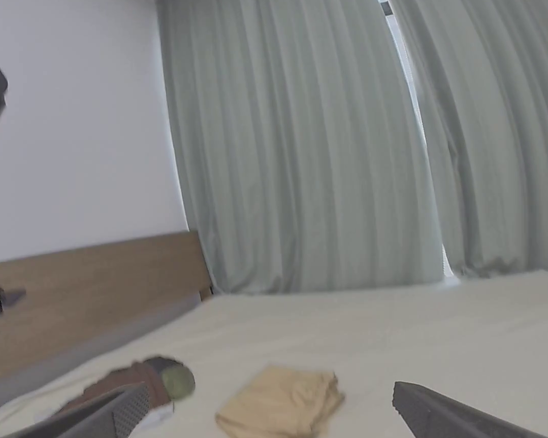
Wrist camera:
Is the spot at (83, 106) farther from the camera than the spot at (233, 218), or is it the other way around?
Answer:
spot at (233, 218)
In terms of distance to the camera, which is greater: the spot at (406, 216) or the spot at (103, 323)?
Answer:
spot at (406, 216)
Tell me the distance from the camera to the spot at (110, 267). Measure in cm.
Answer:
112
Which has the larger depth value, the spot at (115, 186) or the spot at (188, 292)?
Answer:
spot at (188, 292)
